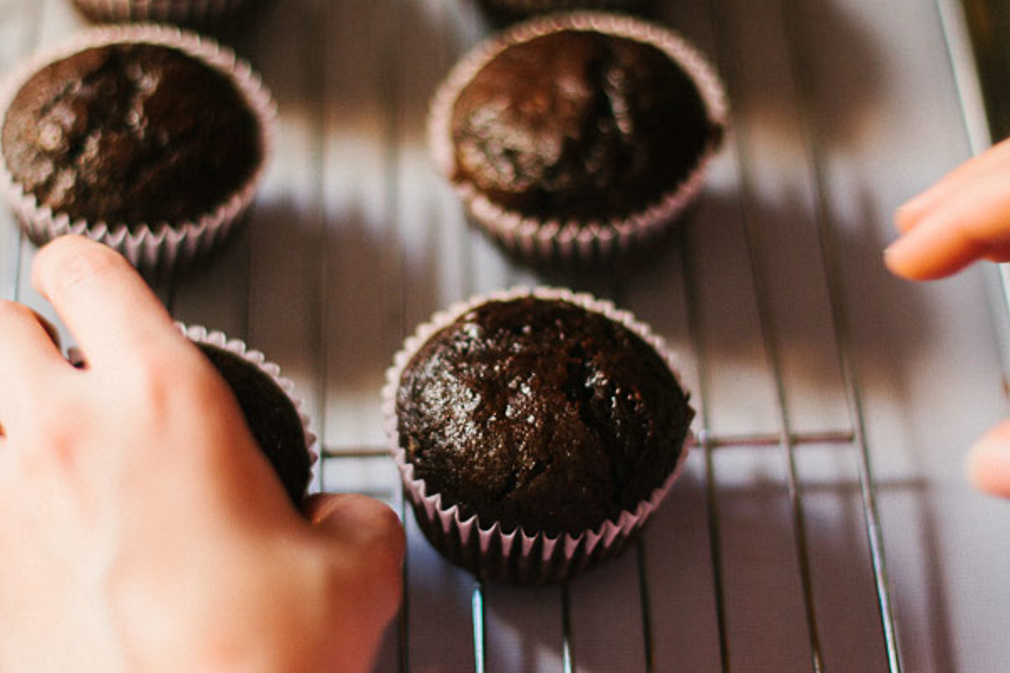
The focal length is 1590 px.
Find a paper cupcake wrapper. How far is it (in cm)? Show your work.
Location: (516, 541)
Edges: (513, 290), (523, 581)
Size in the image = √((523 − 513)² + (581 − 290)²) = 291 px
Real size ≈ 6.6 cm
Depth = focal length × real size / size in the image = 1590 × 6.6 / 291 = 36.1 cm
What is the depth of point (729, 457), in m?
0.40
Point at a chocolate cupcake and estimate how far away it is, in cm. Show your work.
Location: (535, 432)
Edges: (397, 456), (689, 405)
Size in the image = √((689 − 397)² + (456 − 405)²) = 296 px
Real size ≈ 6.7 cm
Depth = focal length × real size / size in the image = 1590 × 6.7 / 296 = 36.0 cm
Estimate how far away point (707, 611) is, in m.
0.38
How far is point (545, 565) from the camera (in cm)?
36.6
